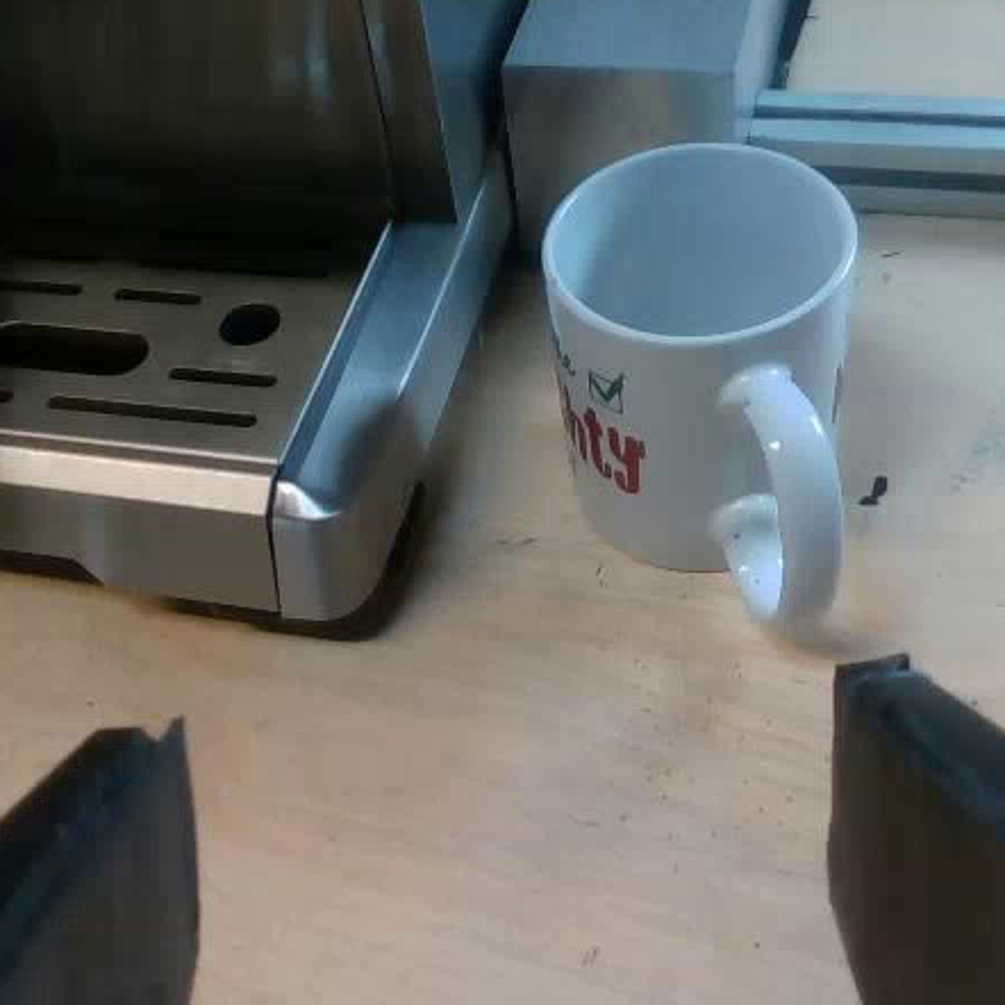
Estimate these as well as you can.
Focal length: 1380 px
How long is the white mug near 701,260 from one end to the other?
approximately 120 millimetres

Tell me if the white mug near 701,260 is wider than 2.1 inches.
yes

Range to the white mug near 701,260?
approximately 409 millimetres

